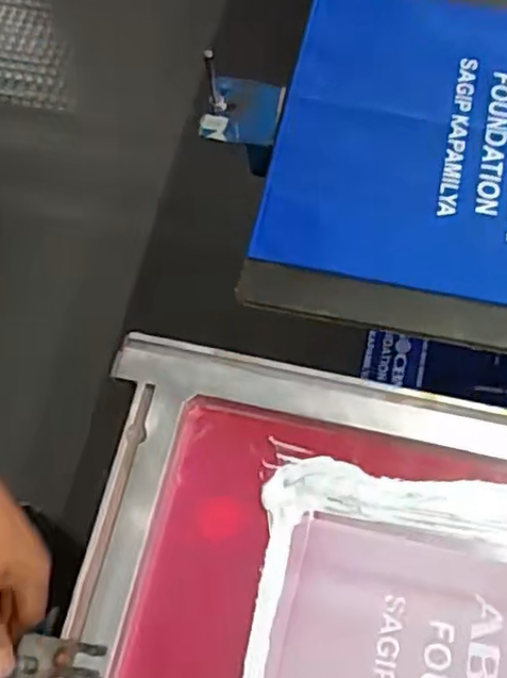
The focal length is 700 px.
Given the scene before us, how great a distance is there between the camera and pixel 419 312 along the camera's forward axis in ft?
1.902

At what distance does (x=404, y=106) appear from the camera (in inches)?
25.87

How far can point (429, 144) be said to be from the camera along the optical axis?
0.642 metres

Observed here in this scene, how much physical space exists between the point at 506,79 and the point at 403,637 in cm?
51.5

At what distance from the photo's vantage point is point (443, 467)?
51.6 cm

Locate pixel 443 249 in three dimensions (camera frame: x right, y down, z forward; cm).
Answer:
(16.8, -7.6, 60.0)

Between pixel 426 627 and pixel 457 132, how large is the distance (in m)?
0.434

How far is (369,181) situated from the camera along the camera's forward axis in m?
0.634

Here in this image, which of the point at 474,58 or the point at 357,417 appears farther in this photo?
the point at 474,58

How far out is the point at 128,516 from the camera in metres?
0.500

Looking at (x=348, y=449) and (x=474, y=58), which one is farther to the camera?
(x=474, y=58)

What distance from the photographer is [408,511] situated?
50.6cm

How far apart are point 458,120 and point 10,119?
1326mm

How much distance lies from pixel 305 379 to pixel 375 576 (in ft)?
0.504

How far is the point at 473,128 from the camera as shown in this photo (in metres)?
0.644

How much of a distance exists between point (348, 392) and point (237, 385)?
84mm

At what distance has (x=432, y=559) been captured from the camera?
493mm

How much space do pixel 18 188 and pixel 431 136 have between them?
125.5 centimetres

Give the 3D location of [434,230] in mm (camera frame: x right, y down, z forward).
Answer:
(161, -94, 609)

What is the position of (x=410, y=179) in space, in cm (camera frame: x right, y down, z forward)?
(14.5, -14.4, 63.2)
